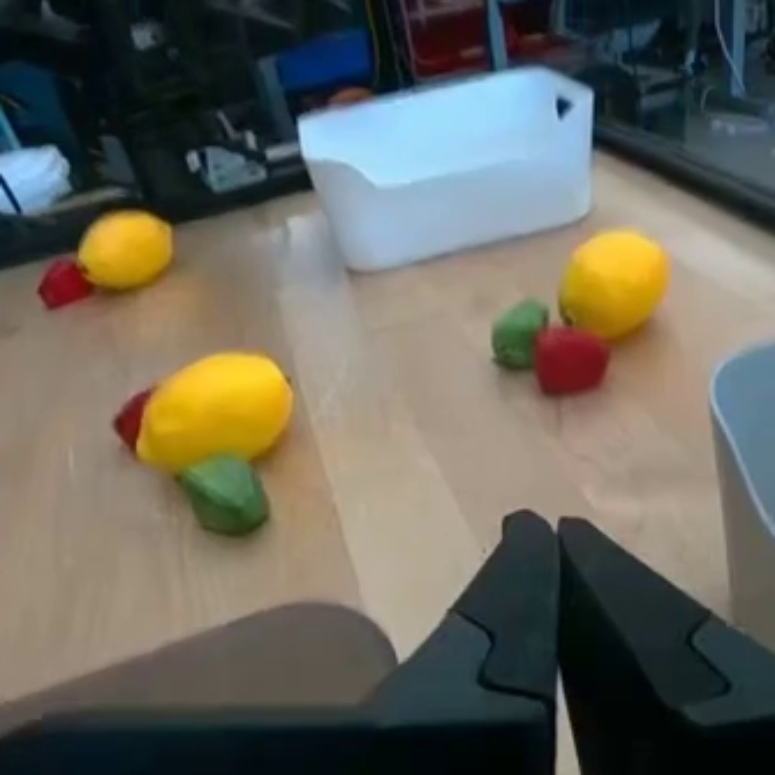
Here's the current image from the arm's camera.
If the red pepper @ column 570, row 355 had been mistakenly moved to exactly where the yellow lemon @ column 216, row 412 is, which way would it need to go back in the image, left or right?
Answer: right
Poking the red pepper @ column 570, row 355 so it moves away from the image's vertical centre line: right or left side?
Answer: left
